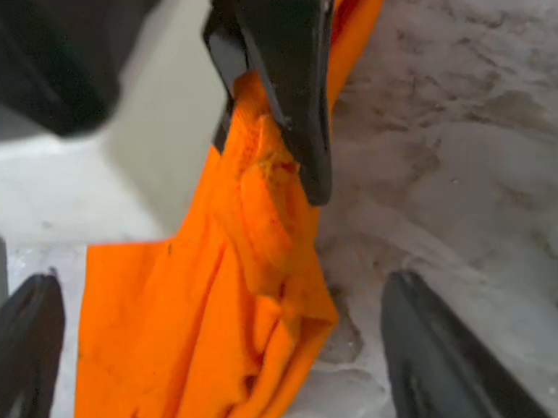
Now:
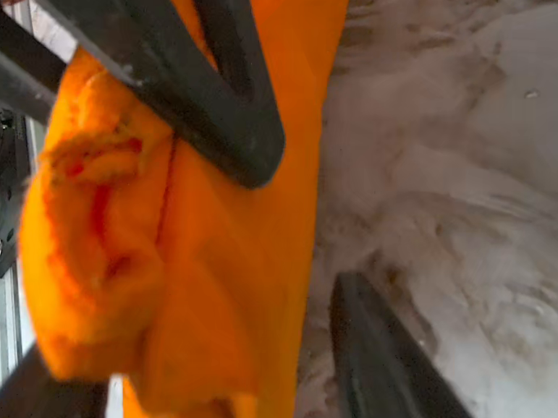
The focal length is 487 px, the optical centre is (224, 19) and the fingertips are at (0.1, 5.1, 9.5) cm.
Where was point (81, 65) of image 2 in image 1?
[252, 106]
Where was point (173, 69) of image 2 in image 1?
[310, 123]
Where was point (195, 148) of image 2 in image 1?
[299, 175]
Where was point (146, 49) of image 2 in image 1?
[302, 109]
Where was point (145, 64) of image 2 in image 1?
[301, 120]
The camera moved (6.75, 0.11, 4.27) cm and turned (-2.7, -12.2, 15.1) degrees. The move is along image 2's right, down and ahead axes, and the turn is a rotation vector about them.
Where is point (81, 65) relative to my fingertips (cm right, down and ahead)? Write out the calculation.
In image 1: (252, 106)
Lens distortion: small
With the camera's turn undone = (252, 106) rotated by (2.7, 12.2, -15.1) degrees = (377, 61)
Shift in x = 377 - 81 = 296 px
Pixels from centre = 377 - 224 = 153 px
Depth = (focal length * move right - pixels from centre * move ahead) / shift = (487 * 6.75 - 153 * 4.27) / 296 = (3287.25 - 653.31) / 296 = 2633.94 / 296 = 8.9 cm
Right of the camera = (x - centre x) * depth / focal length = (81 - 224) * 8.9 / 487 = -2.6 cm
Down from the camera = (y - centre y) * depth / focal length = (65 - 19) * 8.9 / 487 = 0.8 cm
Offset = (right, down, depth) - fingertips = (-2.6, 0.8, 8.9) - (0.1, 5.1, 9.5) = (-2.7, -4.3, -0.6) cm
Would closing now pinch that exact spot? no
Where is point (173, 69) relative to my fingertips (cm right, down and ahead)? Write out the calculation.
In image 1: (310, 123)
Lens distortion: small
With the camera's turn undone = (310, 123) rotated by (2.7, 12.2, -15.1) degrees = (444, 64)
Shift in x = 444 - 173 = 271 px
Pixels from centre = 444 - 224 = 220 px
Depth = (focal length * move right - pixels from centre * move ahead) / shift = (487 * 6.75 - 220 * 4.27) / 271 = (3287.25 - 939.4) / 271 = 2347.85 / 271 = 8.7 cm
Right of the camera = (x - centre x) * depth / focal length = (173 - 224) * 8.7 / 487 = -0.9 cm
Down from the camera = (y - centre y) * depth / focal length = (69 - 19) * 8.7 / 487 = 0.9 cm
Offset = (right, down, depth) - fingertips = (-0.9, 0.9, 8.7) - (0.1, 5.1, 9.5) = (-1.0, -4.2, -0.8) cm
Would closing now pinch that exact spot? no
